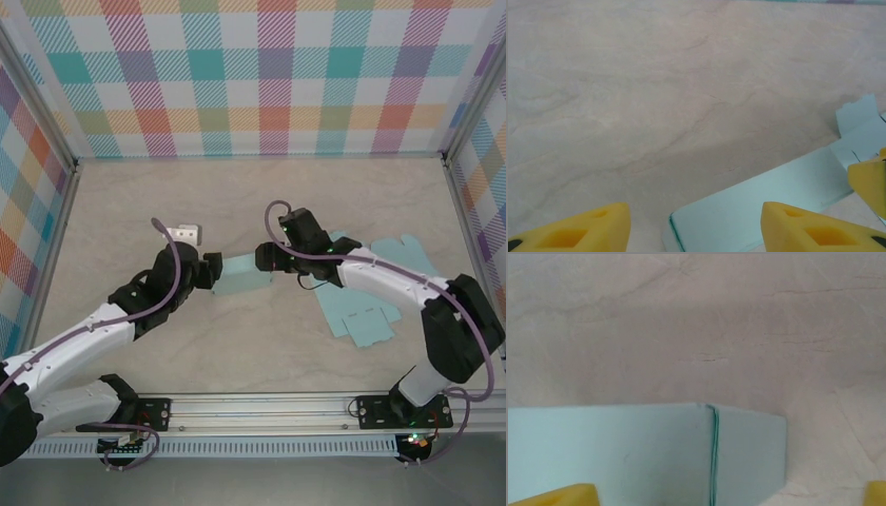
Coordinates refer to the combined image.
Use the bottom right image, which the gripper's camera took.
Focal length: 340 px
How far are the gripper fingertips from the box seen at 626,462 in centimeters? A rough figure will do. Answer: 4 centimetres
